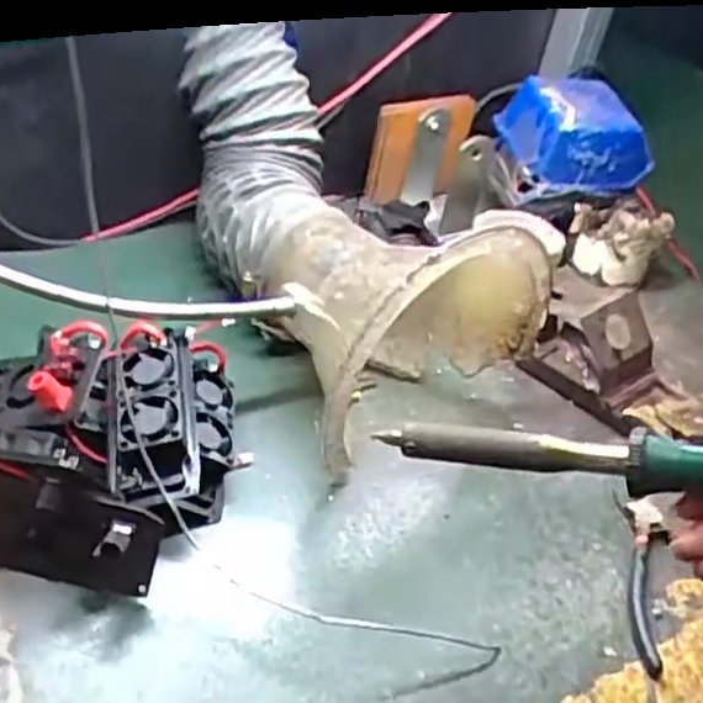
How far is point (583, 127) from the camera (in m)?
0.840
